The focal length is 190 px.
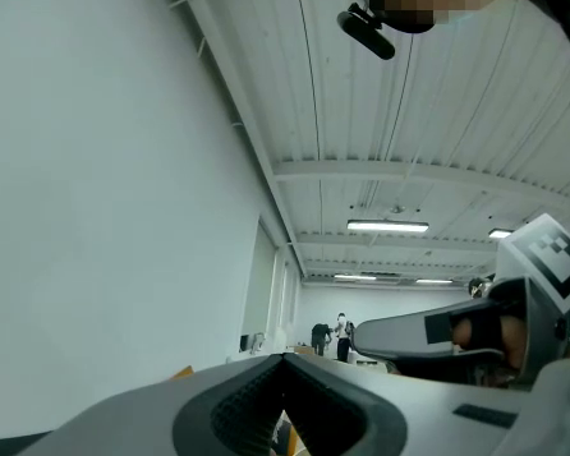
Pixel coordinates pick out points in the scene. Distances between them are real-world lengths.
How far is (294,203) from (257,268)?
1114 mm

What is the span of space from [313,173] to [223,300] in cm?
153.8

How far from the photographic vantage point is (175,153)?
37.35 inches

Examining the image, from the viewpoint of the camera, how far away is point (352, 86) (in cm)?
136.3

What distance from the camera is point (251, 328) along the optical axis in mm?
2308

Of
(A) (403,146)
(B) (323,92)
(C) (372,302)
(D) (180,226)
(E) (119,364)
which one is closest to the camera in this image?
(E) (119,364)

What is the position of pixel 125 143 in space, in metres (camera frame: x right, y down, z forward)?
(-0.645, -0.373, 0.645)

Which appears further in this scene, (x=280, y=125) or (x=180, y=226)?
(x=280, y=125)

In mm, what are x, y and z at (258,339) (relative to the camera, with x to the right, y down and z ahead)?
(-275, 1169, 1813)

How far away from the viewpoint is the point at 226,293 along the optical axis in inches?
57.20

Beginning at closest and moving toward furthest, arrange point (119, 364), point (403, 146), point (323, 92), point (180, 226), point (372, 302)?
1. point (119, 364)
2. point (180, 226)
3. point (323, 92)
4. point (403, 146)
5. point (372, 302)

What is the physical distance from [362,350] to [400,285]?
18.352 feet

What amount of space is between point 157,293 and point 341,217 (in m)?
2.847

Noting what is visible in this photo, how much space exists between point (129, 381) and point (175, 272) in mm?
574

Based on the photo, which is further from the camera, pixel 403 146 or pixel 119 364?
pixel 403 146

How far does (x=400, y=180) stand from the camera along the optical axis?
1913 mm

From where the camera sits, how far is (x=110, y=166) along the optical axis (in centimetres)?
58.2

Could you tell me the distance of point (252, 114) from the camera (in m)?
1.481

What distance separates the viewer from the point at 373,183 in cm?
231.5

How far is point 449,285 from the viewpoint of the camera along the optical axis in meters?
4.336

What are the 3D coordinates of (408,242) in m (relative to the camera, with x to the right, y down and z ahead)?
(2.338, 0.209, 3.337)

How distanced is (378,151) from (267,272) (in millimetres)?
2350

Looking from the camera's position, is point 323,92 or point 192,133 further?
point 323,92
